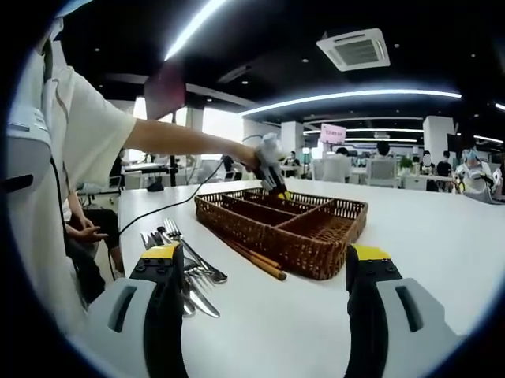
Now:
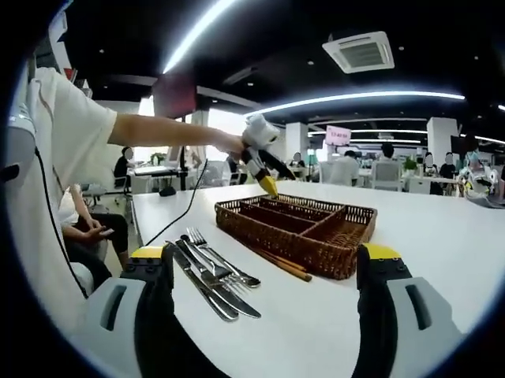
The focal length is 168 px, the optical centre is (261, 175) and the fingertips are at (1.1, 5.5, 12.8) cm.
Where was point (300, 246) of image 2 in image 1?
[275, 239]
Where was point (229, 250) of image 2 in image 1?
[201, 243]
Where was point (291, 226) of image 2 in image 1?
[269, 218]
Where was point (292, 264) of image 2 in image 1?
[266, 260]
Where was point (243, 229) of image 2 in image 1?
[221, 222]
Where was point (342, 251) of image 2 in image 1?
[322, 246]
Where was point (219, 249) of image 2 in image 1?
[192, 241]
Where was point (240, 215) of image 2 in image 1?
[219, 207]
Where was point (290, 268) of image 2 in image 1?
[263, 263]
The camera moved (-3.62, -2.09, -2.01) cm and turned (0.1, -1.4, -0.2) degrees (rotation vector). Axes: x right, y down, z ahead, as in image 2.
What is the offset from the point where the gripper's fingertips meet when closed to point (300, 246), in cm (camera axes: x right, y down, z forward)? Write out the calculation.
Match in image 1: (275, 239)
Lens distortion: too large to triangulate
Depth by eye ~ 23.4 cm
Right of the camera ~ 5.9 cm
Down from the camera ~ 10.9 cm
From the fingertips = (right, down, depth) - fingertips = (5.9, 10.9, 23.4) - (1.1, 5.5, 12.8) = (4.8, 5.4, 10.6) cm
If I closed now, would that point be between the fingertips? no
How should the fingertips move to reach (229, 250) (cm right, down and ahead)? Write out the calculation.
Match in image 1: (201, 243)
Lens distortion: too large to triangulate
Depth by eye ~ 28.3 cm
Right of the camera ~ -6.0 cm
Down from the camera ~ 14.1 cm
From the fingertips = (right, down, depth) - fingertips = (-6.0, 14.1, 28.3) - (1.1, 5.5, 12.8) = (-7.1, 8.6, 15.5) cm
If I closed now, would that point be between the fingertips? no
